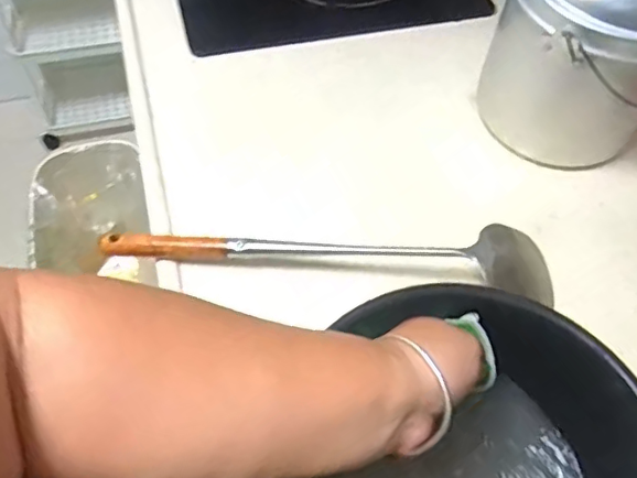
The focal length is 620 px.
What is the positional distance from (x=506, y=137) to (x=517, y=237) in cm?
16.7

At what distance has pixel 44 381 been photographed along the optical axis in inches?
9.70

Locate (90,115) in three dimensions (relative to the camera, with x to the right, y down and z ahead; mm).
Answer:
(-695, -379, 1899)

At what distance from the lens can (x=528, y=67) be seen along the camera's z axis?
26.54 inches

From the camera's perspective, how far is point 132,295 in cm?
27.8

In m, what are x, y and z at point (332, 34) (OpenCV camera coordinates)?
(0.018, -0.266, 0.811)

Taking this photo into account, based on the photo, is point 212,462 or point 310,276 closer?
point 212,462

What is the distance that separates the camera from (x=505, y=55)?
2.241ft

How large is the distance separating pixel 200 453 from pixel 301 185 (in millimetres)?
514

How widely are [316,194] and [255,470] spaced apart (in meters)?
0.498

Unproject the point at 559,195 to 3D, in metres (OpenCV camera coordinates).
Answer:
(0.260, -0.047, 0.673)

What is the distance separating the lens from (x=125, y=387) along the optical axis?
0.257 metres

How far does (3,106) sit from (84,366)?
2.008 m

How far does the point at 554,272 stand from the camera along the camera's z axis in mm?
625

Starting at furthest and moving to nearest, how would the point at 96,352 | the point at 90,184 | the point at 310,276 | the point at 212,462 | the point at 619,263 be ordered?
the point at 90,184 > the point at 310,276 > the point at 619,263 > the point at 212,462 > the point at 96,352

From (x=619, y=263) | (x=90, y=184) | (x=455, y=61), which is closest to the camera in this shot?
(x=619, y=263)

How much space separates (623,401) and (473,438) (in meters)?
0.112

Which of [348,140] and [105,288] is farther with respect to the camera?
[348,140]

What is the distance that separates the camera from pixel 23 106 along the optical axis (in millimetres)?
1969

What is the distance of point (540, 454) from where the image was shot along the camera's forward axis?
1.524ft

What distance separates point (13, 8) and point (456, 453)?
175.8 centimetres

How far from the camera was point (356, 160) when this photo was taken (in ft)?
2.523

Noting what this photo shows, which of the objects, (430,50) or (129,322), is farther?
(430,50)
